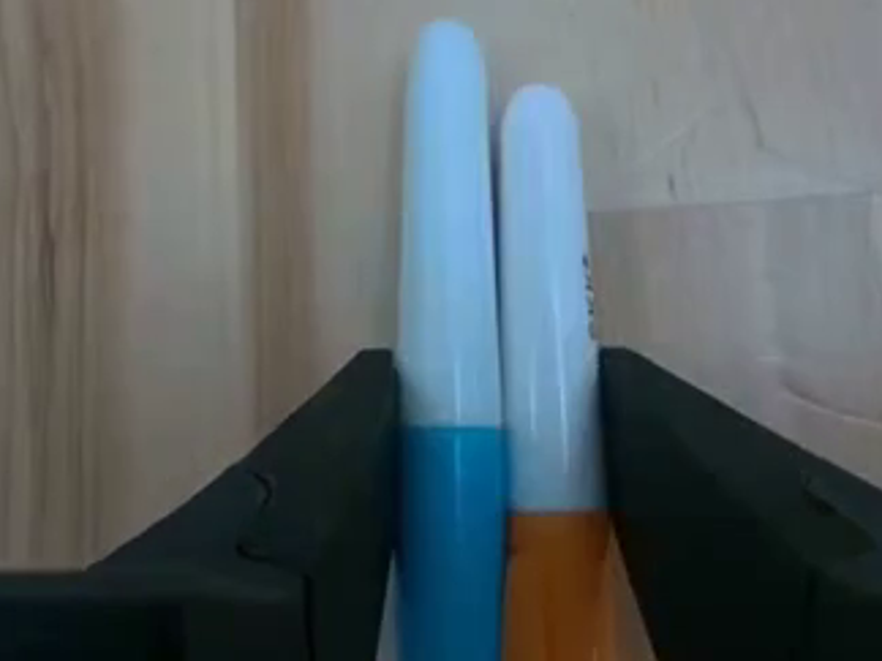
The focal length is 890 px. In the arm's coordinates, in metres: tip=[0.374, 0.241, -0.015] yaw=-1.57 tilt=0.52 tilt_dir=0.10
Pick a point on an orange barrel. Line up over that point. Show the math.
Orange barrel: at (551, 553)
Where the gripper would land: (497, 379)
Error right in the picture ≈ 0.005 m
Error up in the picture ≈ -0.018 m
Picture right, in the arm's axes = (cos(yaw), sin(yaw)) = (cos(-1.57), sin(-1.57)) = (0.001, -1.000)
Picture up, in the arm's axes = (-sin(yaw), cos(yaw)) = (1.000, 0.001)
Move = error right × picture right + error up × picture up = 0.005 × (0.001, -1.000) + (-0.018) × (1.000, 0.001) = (-0.018, -0.005) m
Target = tip + move = (0.374, 0.241) + (-0.018, -0.005) = (0.356, 0.236) m
Distance to move = √((-0.018)² + (-0.005)²) = 0.019 m
Lined up before the move (within 0.02 m)? 0.019 < 0.02, so yes
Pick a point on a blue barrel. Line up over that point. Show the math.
Blue barrel: at (455, 496)
Where the gripper would land: (497, 379)
Error right in the picture ≈ -0.005 m
Error up in the picture ≈ -0.012 m
Picture right, in the arm's axes = (cos(yaw), sin(yaw)) = (cos(-1.57), sin(-1.57)) = (0.001, -1.000)
Picture up, in the arm's axes = (-sin(yaw), cos(yaw)) = (1.000, 0.001)
Move = error right × picture right + error up × picture up = -0.005 × (0.001, -1.000) + (-0.012) × (1.000, 0.001) = (-0.012, 0.005) m
Target = tip + move = (0.374, 0.241) + (-0.012, 0.005) = (0.362, 0.246) m
Distance to move = √((-0.012)² + 0.005²) = 0.013 m
Lined up before the move (within 0.02 m)? 0.013 < 0.02, so yes
